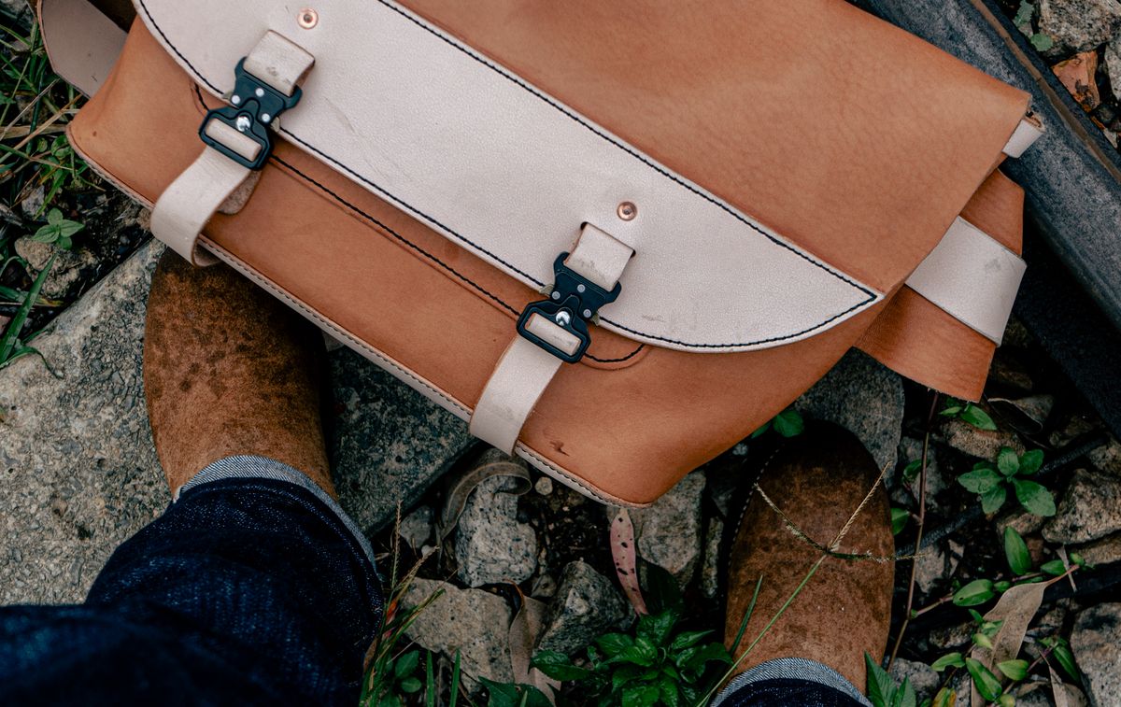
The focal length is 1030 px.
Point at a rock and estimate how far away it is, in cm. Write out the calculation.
Location: (387, 441)
Edges: (348, 348), (396, 515)
Size in pixels = sqrt((396 - 348)^2 + (515 - 348)^2) = 174 px
Actual size: about 12.5 cm
Distance = focal length * actual size / size in pixels = 1030 * 12.5 / 174 = 74.0 cm
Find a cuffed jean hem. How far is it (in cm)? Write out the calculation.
Location: (274, 473)
Edges: (211, 464), (372, 549)
Size in pixels = sqrt((372 - 211)^2 + (549 - 464)^2) = 182 px
Actual size: about 11.2 cm
Distance = focal length * actual size / size in pixels = 1030 * 11.2 / 182 = 63.4 cm
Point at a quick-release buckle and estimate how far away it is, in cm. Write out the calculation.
Location: (250, 114)
Edges: (229, 157), (265, 83)
Size in pixels = sqrt((265 - 229)^2 + (157 - 83)^2) = 82 px
Actual size: about 4.3 cm
Distance = focal length * actual size / size in pixels = 1030 * 4.3 / 82 = 54.0 cm
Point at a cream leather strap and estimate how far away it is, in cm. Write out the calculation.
Location: (228, 150)
Edges: (172, 247), (290, 43)
Size in pixels = sqrt((290 - 172)^2 + (247 - 43)^2) = 236 px
Actual size: about 12.5 cm
Distance = focal length * actual size / size in pixels = 1030 * 12.5 / 236 = 54.6 cm
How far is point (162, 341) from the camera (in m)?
0.674
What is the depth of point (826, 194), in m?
0.523
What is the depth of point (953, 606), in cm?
75.4
